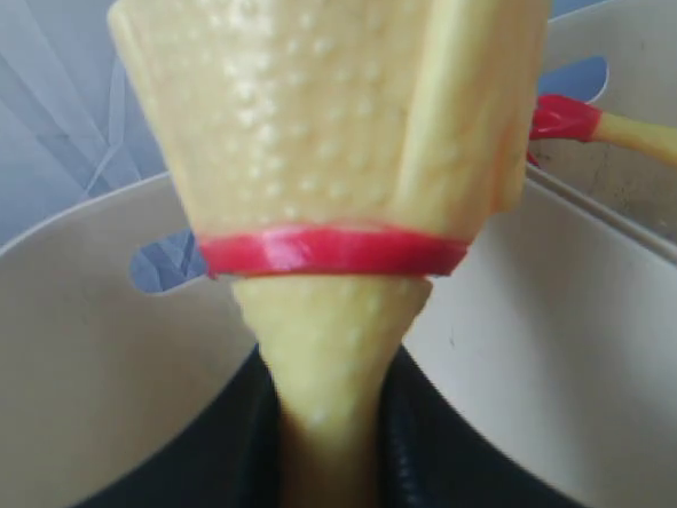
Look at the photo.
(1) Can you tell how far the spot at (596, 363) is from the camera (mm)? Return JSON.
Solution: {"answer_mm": 177}
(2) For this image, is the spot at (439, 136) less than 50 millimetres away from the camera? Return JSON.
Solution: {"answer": false}
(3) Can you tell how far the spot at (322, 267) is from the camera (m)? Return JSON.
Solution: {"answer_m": 0.08}
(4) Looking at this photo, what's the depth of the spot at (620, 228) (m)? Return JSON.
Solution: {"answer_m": 0.15}
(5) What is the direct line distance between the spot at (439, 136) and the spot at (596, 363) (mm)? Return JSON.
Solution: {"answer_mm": 125}
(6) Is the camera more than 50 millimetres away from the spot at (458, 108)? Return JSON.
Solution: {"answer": true}
